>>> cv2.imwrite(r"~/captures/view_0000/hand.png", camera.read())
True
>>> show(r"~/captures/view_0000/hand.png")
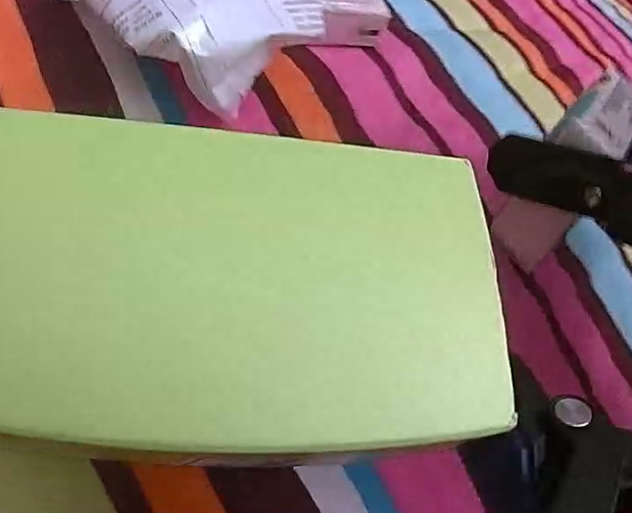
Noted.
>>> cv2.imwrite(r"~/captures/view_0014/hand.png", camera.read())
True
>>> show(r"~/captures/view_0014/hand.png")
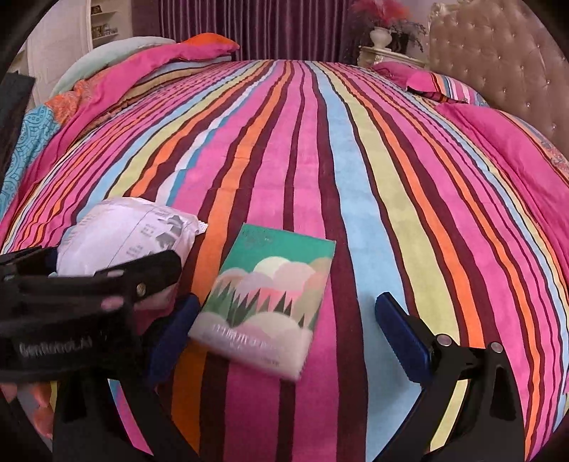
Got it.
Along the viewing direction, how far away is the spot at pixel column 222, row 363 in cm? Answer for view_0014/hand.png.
approx. 9.1 centimetres
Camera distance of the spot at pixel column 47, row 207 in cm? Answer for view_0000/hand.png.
approx. 6.4 centimetres
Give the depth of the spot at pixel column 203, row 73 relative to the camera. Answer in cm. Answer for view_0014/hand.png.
approx. 64.6 centimetres
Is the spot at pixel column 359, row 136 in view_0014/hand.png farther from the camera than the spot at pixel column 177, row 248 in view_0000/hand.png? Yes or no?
yes
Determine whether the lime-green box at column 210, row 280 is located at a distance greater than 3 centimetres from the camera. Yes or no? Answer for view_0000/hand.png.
yes
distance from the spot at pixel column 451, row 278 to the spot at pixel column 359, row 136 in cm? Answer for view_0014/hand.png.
approx. 19.5 centimetres
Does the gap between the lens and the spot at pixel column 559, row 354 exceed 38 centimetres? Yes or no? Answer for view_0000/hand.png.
no
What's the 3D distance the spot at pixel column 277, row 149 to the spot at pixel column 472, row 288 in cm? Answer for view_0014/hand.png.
approx. 21.8 centimetres
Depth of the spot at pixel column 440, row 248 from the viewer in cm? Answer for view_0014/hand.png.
approx. 13.7 centimetres
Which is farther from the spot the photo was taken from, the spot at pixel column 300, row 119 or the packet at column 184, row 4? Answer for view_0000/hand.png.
the spot at pixel column 300, row 119
